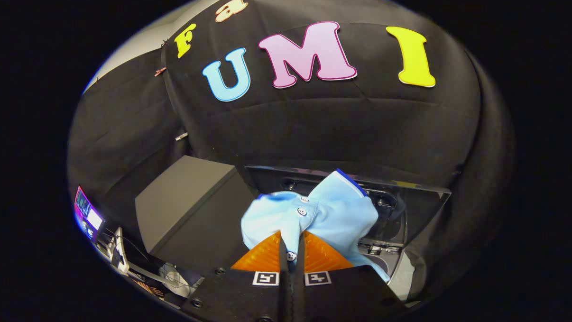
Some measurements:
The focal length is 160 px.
Can you see the light blue shirt? (Y/N)
=> Y
Can you see whether the spot at (317, 117) or the spot at (225, 231) is farther from the camera? Tell me briefly.
=> Probably the spot at (317, 117).
Locate the dark grey box and estimate the distance from the camera (inches). If it isn't there, say 'absent'.
=> (191, 212), 10 inches
Depth to the spot at (260, 83), please. Roughly is fine. Tell me briefly.
=> Looks like 25 inches.
